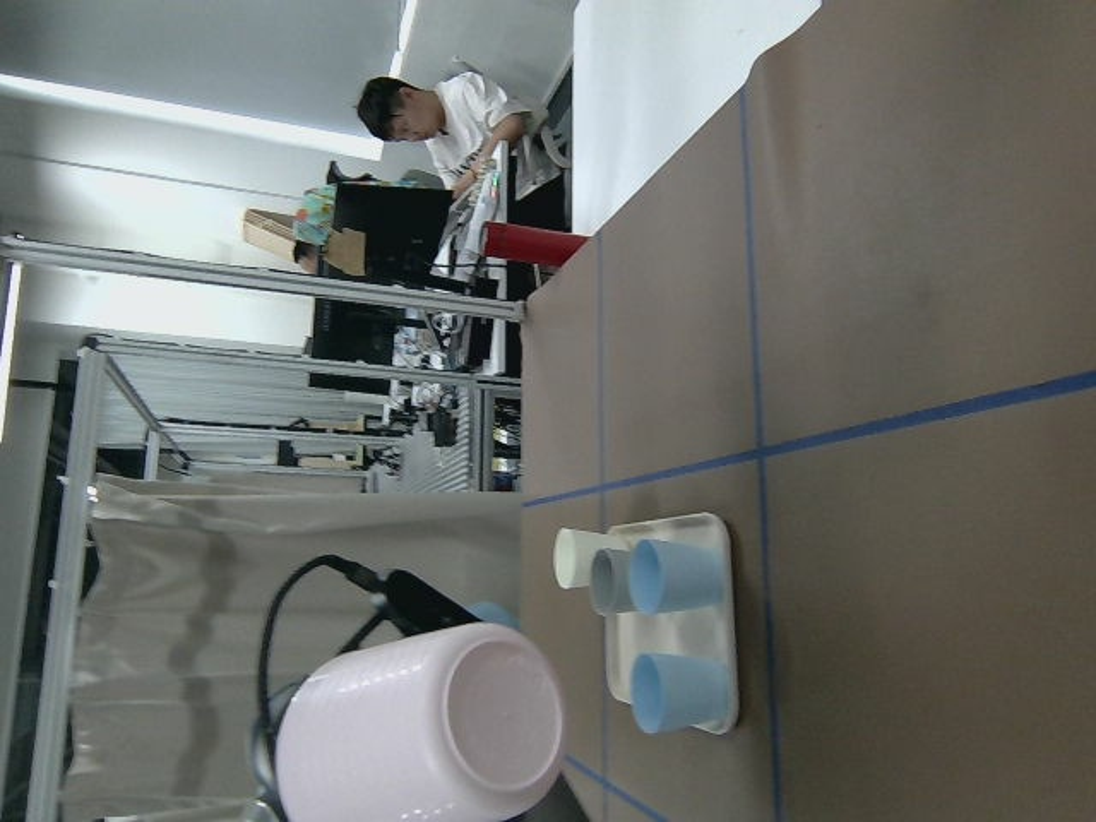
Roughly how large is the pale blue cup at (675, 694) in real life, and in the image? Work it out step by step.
Actual size ~ 9.6 cm
Endpoints: (632, 694), (728, 694)
Size in the image = 728 - 632 = 96 px
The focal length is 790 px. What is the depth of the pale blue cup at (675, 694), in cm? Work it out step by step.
Depth = focal length * actual size / size in the image = 790 * 9.6 / 96 = 79.0 cm
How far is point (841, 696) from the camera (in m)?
0.638
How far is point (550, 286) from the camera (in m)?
1.433
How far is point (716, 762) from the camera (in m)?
0.807
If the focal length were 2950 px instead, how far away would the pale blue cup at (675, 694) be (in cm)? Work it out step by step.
Depth = focal length * actual size / size in the image = 2950 * 9.6 / 96 = 295.0 cm
